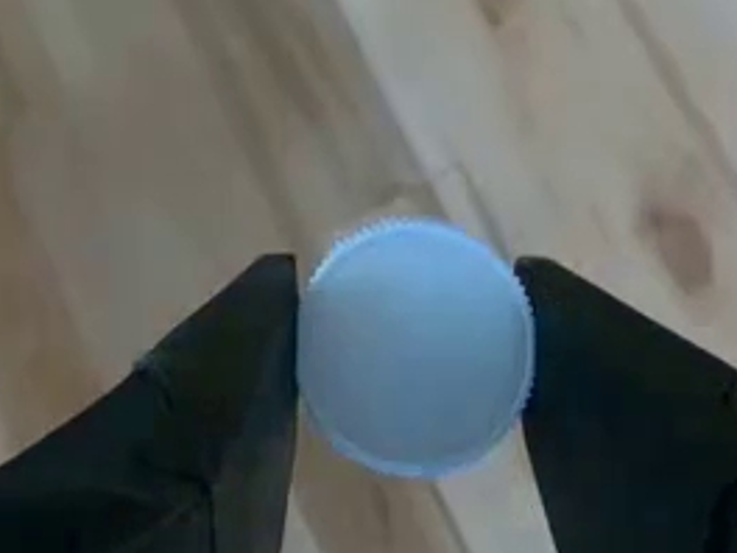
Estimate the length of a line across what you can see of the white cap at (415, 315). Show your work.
Physical size ≈ 2.7 cm
Edges: (415, 219), (415, 478)
Size in pixels = 478 - 219 = 259 px
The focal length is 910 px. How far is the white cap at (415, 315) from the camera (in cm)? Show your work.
Distance from the camera = focal length · physical size / size in pixels = 910 · 2.7 / 259 = 9.5 cm
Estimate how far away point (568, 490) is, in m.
0.09
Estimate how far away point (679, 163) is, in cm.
30.9
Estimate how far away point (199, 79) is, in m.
0.33
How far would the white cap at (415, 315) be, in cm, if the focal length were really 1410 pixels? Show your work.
Distance from the camera = focal length · physical size / size in pixels = 1410 · 2.7 / 259 = 14.7 cm
